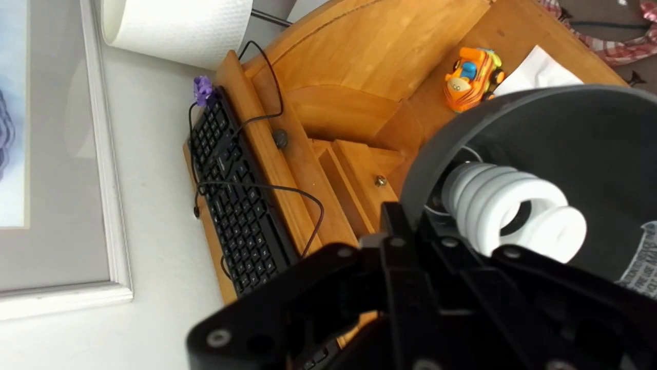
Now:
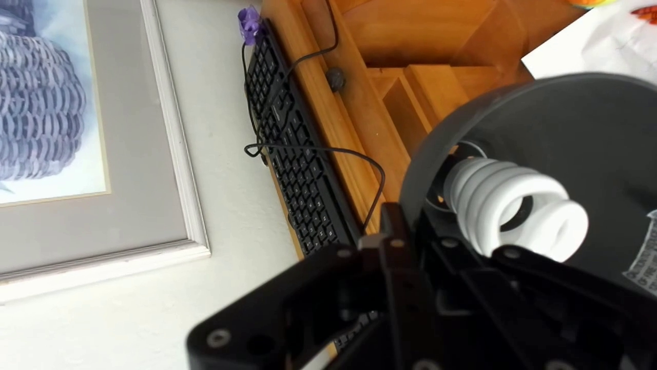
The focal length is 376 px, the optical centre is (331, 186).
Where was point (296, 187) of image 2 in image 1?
[236, 229]
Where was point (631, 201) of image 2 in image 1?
moved
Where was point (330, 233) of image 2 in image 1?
[269, 266]
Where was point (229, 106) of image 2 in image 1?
[165, 160]
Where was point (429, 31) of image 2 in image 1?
[350, 118]
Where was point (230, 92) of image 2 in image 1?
[167, 149]
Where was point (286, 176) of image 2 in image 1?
[225, 219]
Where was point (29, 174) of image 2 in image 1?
out of view
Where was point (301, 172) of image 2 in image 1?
[243, 214]
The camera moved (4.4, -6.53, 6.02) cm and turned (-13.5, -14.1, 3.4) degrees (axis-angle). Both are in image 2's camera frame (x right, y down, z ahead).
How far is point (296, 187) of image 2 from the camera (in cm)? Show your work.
Match in image 1: (236, 229)
Lens distortion: small
With the camera's turn undone = (236, 229) rotated by (13.5, 14.1, -3.4) degrees = (331, 142)
Parallax in y = 142 - 187 = -45 px
Pixels from centre = 142 - 186 = -44 px
Depth = (focal length * move down - pixels from centre * move ahead) / parallax = (376 * (-6.53) - (-44) * 6.02) / (-45) = (-2455.28 - (-264.88)) / (-45) = -2190.4 / (-45) = 48.7 cm
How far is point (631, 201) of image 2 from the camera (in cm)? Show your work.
Match in image 1: it moved, so can't triangulate
Estimated depth: about 19.5 cm
